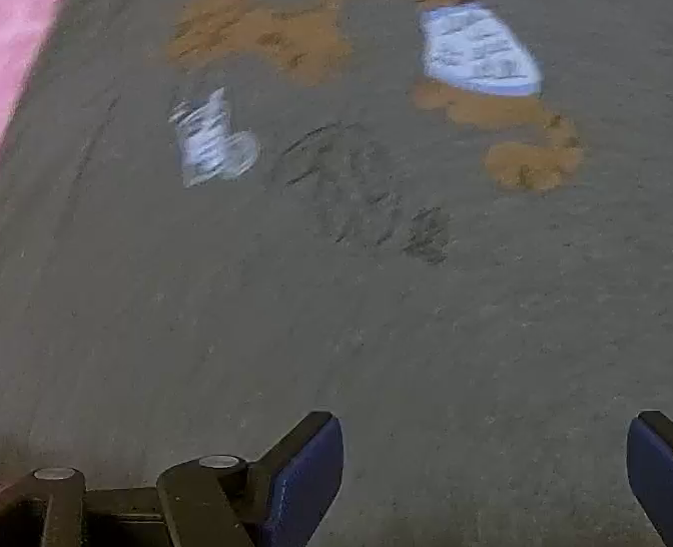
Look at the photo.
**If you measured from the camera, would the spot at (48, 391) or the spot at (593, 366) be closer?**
spot at (593, 366)

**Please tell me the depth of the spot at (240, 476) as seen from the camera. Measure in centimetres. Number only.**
10.0

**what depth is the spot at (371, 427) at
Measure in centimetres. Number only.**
32.3

